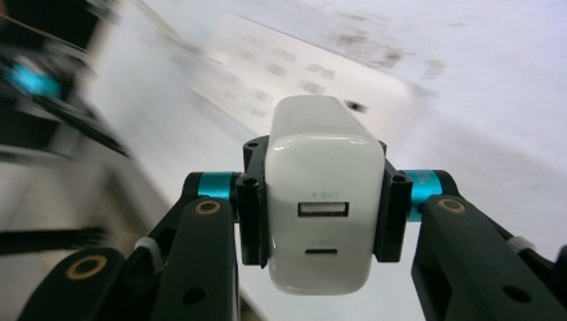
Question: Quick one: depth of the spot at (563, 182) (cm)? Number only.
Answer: 15.9

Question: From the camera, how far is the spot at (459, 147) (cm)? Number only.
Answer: 18.9

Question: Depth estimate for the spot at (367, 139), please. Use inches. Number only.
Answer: 3.1

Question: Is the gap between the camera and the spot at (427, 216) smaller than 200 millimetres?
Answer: yes

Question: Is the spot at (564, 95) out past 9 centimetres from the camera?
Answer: yes

